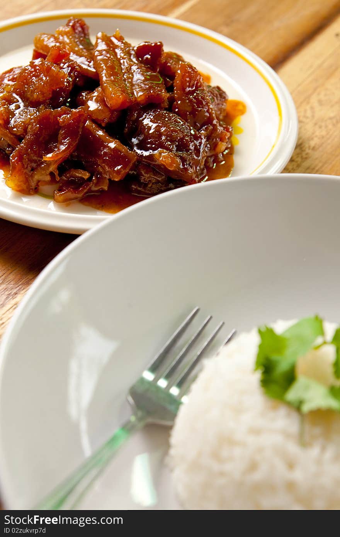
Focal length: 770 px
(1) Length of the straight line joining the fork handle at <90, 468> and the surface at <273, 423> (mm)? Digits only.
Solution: 78
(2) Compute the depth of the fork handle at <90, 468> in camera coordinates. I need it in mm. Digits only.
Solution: 321
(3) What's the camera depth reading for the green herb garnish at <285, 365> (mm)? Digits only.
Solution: 316
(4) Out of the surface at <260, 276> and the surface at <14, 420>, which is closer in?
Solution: surface at <14, 420>
